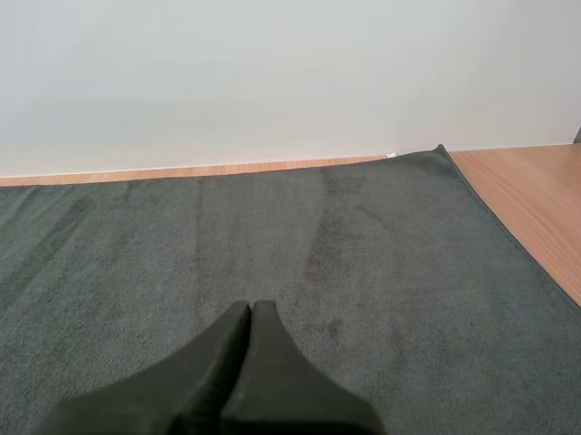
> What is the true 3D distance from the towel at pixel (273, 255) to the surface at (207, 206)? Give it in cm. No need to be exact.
12 centimeters.
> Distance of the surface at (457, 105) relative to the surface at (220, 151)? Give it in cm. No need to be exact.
31 centimeters.
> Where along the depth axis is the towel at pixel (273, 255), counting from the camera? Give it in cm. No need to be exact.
33 centimeters.
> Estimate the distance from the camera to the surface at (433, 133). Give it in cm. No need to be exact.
46 centimeters.
